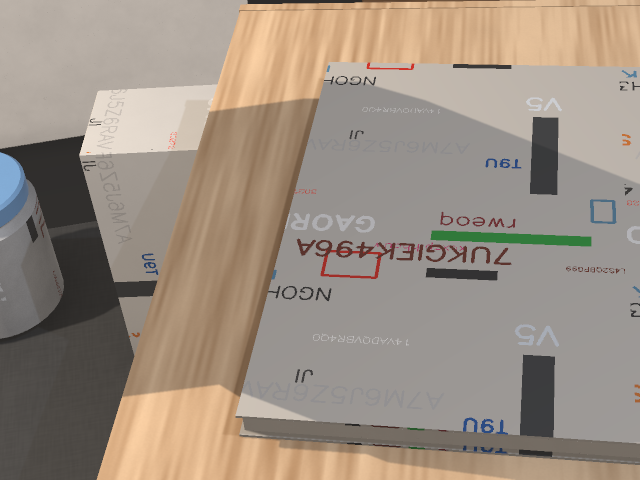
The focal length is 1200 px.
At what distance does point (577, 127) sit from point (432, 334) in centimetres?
12.8

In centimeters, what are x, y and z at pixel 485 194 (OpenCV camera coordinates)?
(6.3, -1.7, 45.9)

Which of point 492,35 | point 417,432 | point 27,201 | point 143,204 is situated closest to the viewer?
point 417,432

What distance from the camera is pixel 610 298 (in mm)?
412

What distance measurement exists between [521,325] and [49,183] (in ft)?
5.471

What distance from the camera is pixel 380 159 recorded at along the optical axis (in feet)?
1.575

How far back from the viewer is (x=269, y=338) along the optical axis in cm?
41.2

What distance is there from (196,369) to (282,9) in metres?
0.237

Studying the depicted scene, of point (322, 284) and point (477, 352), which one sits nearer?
point (477, 352)

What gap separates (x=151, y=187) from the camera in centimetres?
65.9

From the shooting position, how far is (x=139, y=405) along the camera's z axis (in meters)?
0.408

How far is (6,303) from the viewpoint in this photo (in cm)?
76.4

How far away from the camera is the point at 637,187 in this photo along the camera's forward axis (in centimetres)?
45.4

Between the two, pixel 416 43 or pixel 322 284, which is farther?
pixel 416 43

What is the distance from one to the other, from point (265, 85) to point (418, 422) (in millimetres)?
217

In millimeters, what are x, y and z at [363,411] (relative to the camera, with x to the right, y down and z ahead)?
(14, 55, 384)

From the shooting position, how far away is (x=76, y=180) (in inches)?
78.22

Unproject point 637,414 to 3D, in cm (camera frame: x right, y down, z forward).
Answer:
(9.9, 5.4, 37.4)

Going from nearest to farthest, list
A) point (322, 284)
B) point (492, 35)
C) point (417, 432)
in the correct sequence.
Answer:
point (417, 432), point (322, 284), point (492, 35)

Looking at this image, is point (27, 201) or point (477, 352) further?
point (27, 201)

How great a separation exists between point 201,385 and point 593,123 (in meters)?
0.195

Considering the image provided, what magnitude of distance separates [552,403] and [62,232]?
1.813 feet

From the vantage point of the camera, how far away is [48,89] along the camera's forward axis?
200.3 cm
